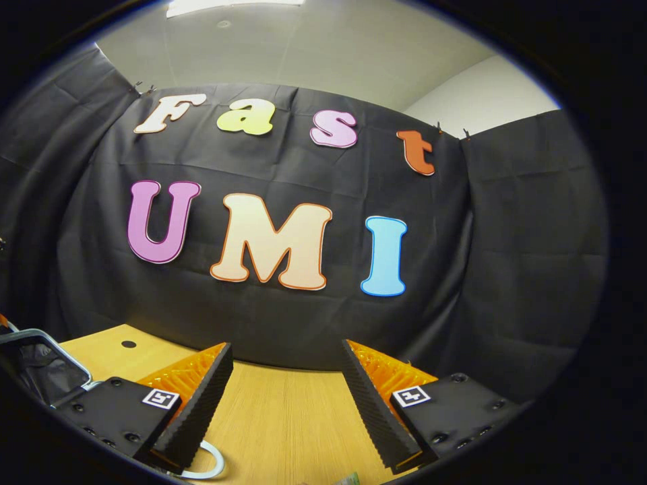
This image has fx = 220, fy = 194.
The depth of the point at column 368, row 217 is 74.4 cm.
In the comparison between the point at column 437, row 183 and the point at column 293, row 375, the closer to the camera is the point at column 293, row 375.
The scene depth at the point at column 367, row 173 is 77.4 cm.
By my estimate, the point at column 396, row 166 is 81.4 cm from the camera.
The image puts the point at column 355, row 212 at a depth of 73.6 cm.
